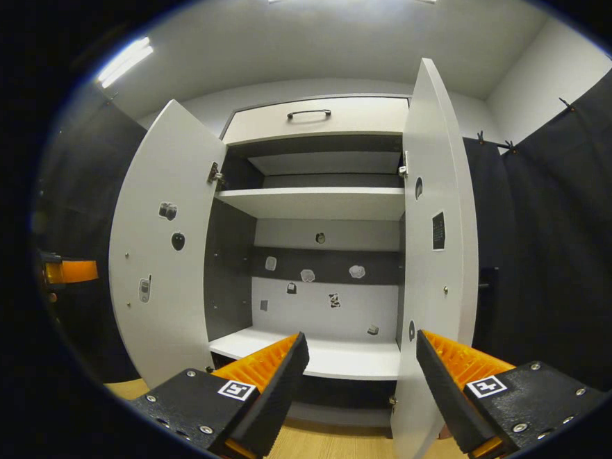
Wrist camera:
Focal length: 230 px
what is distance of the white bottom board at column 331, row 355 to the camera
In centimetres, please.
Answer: 43.5 centimetres
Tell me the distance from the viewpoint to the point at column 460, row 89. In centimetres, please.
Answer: 137.4 centimetres
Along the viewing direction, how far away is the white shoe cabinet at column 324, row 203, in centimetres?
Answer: 50.0 centimetres
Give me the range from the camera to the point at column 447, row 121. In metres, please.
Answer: 0.141 metres
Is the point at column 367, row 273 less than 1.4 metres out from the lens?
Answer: yes
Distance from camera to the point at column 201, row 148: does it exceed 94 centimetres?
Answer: no
